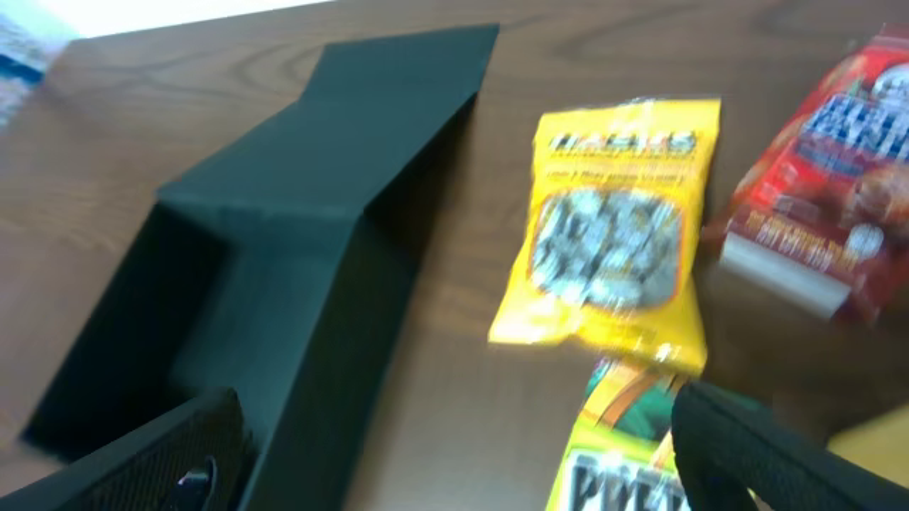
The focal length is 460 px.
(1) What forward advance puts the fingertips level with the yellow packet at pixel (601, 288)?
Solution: roughly 5.6 inches
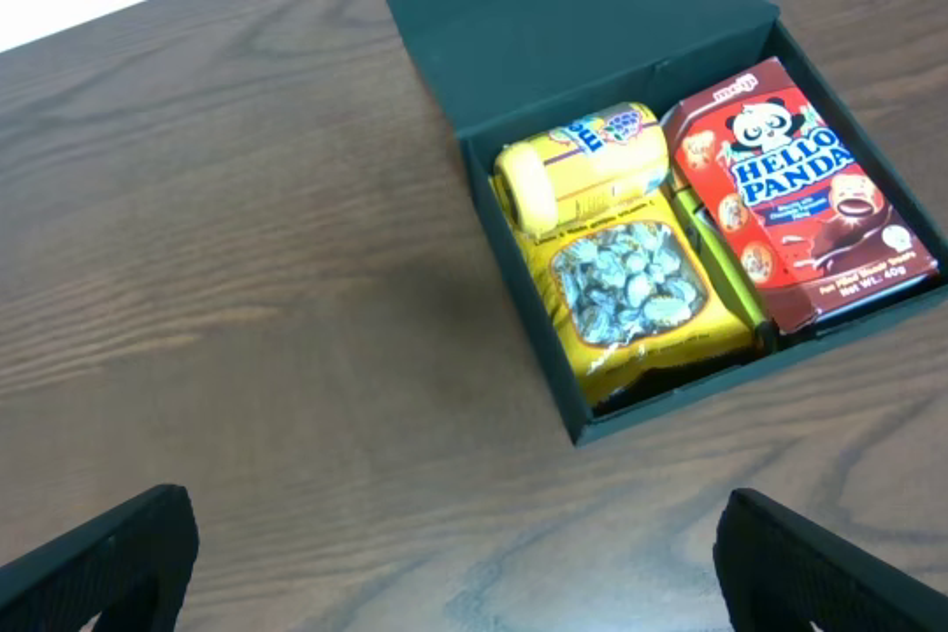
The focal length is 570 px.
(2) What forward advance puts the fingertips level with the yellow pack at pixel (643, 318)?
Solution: roughly 8.8 inches
